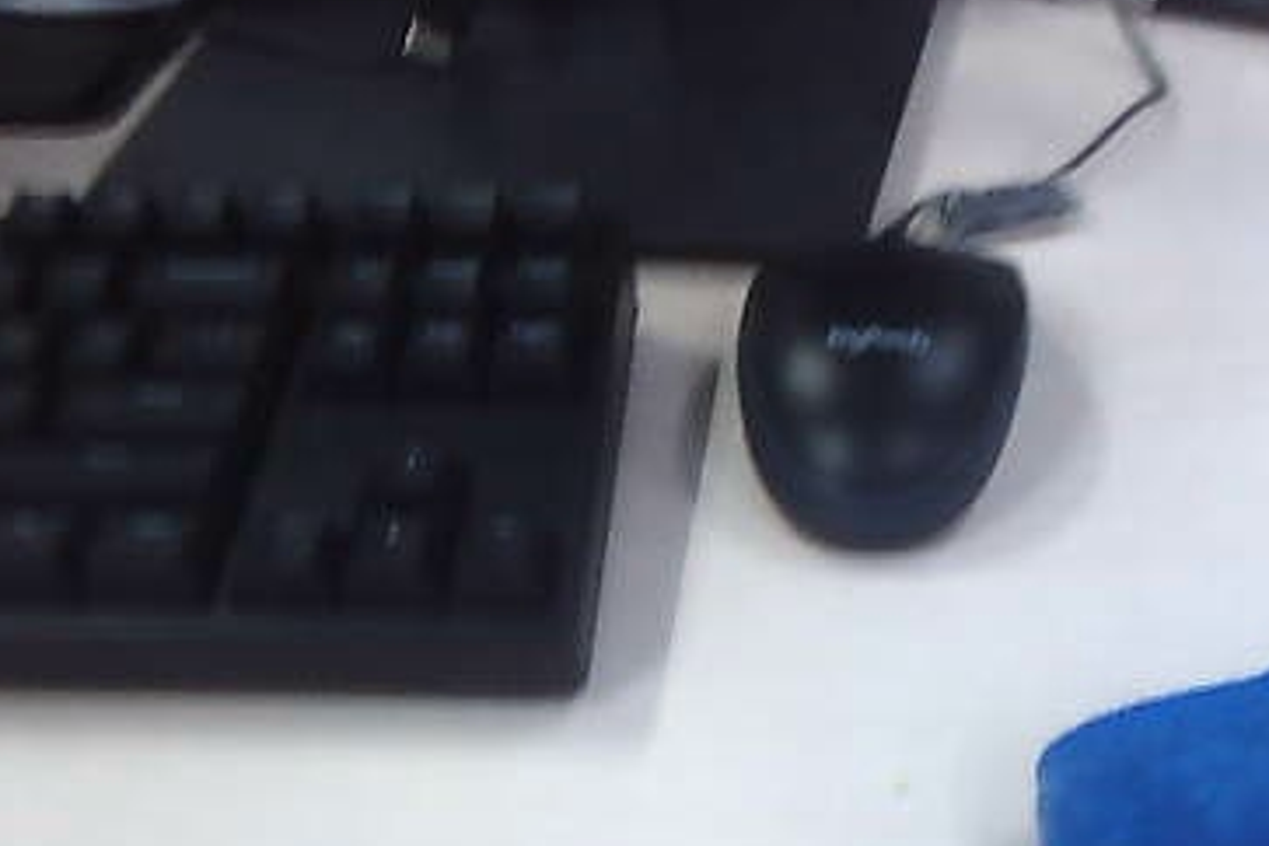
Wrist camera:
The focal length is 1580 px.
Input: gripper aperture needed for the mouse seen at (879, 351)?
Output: Around 57 mm, I'd say.
